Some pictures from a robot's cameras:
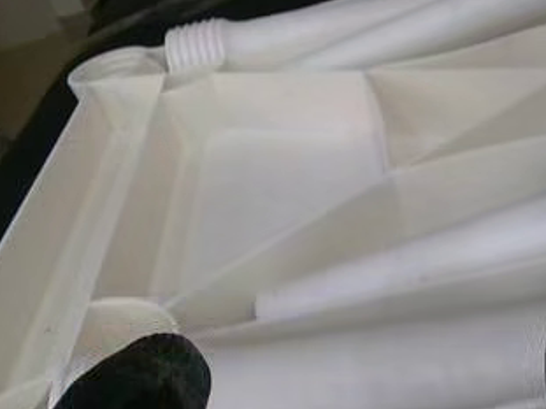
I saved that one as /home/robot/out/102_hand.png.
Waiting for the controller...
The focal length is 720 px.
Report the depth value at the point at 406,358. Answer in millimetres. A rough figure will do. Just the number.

167

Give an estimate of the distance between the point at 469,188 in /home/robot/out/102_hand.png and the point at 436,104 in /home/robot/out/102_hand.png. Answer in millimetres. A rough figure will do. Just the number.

65

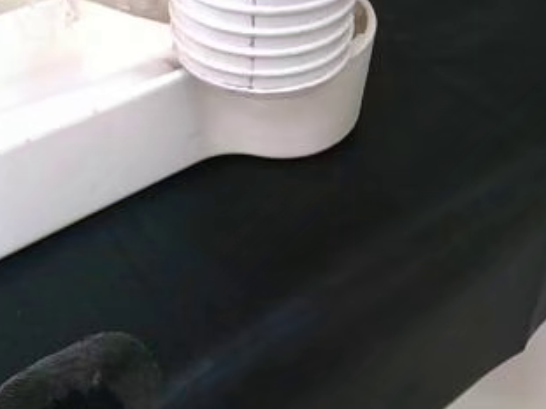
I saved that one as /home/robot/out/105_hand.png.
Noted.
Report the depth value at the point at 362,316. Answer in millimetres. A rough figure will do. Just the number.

219

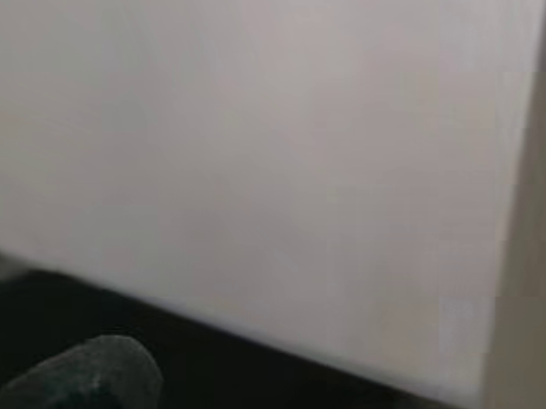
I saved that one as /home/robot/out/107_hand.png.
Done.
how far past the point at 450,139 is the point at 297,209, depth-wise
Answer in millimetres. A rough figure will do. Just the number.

85

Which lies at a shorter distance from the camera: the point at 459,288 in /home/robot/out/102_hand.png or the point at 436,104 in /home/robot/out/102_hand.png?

point at 459,288 in /home/robot/out/102_hand.png

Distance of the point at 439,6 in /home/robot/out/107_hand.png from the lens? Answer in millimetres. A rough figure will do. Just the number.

400

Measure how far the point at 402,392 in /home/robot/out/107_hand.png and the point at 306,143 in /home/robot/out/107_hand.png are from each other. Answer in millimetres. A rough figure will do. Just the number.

186

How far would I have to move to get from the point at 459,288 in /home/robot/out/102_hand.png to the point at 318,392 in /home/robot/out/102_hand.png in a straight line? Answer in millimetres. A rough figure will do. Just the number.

55

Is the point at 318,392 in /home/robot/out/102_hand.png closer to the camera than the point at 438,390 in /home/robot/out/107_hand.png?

Yes.

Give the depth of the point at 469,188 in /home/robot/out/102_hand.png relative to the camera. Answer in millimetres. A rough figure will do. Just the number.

242

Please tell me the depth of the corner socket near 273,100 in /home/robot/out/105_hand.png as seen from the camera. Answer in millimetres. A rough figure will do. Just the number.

231

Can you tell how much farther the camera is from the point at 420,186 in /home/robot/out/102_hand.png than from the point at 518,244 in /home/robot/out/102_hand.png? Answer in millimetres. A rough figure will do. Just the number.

40

